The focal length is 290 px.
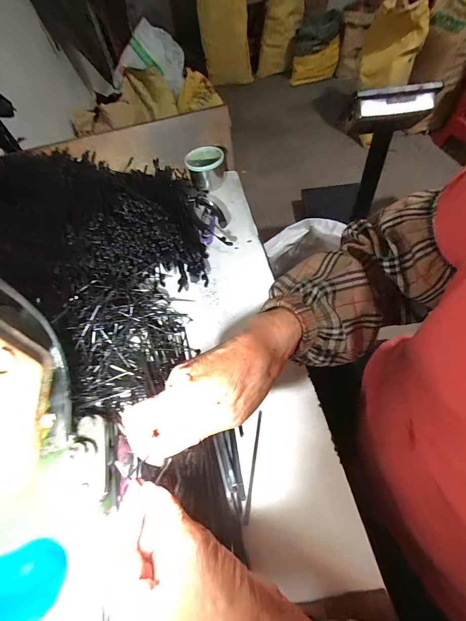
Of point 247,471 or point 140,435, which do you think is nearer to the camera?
point 140,435

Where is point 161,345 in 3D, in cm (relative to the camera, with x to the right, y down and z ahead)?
(-9.0, 4.4, 37.0)

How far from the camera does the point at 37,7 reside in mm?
1193

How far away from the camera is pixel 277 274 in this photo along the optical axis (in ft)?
3.44

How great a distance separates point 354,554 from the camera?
9.47 inches

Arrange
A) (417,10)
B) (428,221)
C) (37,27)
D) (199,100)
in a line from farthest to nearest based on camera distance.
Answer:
(199,100) > (417,10) > (37,27) > (428,221)

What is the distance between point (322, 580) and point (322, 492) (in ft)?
0.20

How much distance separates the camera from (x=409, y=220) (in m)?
0.28

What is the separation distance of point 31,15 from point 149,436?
1949mm

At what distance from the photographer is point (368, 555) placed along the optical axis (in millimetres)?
239

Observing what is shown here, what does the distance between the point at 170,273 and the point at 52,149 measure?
0.31 metres

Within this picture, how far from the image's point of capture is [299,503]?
10.45 inches

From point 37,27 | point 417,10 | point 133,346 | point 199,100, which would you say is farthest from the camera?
point 199,100

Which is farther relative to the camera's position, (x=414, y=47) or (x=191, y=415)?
(x=414, y=47)

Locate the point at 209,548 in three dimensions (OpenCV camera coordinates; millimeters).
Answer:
(-13, 134, 166)

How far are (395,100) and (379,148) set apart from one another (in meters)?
0.19

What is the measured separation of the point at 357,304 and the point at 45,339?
268mm

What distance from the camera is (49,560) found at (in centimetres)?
9.4

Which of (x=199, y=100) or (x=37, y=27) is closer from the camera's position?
(x=37, y=27)

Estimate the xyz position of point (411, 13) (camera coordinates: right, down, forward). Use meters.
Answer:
(0.994, -1.658, 1.642)

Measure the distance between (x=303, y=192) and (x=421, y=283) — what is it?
1.64 meters

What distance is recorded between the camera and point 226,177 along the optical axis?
1.900 ft

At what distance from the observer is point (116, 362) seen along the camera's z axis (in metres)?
0.37
